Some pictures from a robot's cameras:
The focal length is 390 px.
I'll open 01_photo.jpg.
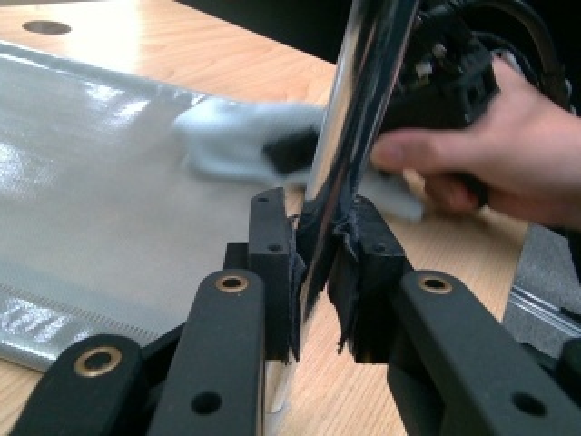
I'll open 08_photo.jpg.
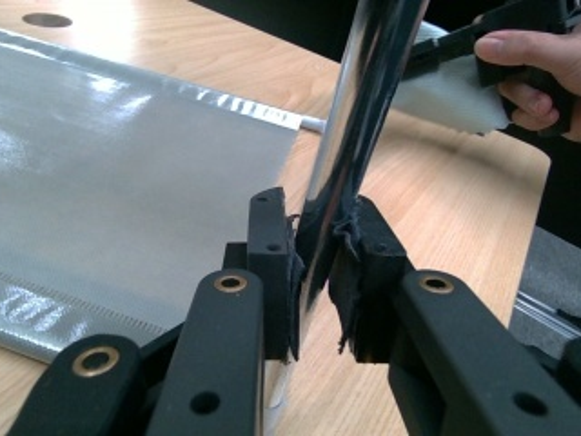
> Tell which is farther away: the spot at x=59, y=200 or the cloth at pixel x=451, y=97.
Of the spot at x=59, y=200 and the cloth at pixel x=451, y=97, the more remote from the camera is the cloth at pixel x=451, y=97.
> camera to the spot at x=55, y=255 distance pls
The depth at the spot at x=55, y=255 is 0.180 metres.
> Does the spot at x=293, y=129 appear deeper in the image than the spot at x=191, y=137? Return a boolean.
true
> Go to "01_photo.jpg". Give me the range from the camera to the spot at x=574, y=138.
Measured from the camera, the spot at x=574, y=138 is 0.216 metres away.
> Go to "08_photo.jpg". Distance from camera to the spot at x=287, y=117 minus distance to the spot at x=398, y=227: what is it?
The extra depth of the spot at x=287, y=117 over the spot at x=398, y=227 is 0.088 metres.
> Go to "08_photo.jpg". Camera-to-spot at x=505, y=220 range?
The depth of the spot at x=505, y=220 is 0.305 metres.
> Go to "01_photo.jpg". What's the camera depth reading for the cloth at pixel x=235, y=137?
Seen from the camera, the cloth at pixel x=235, y=137 lies at a depth of 0.248 metres.
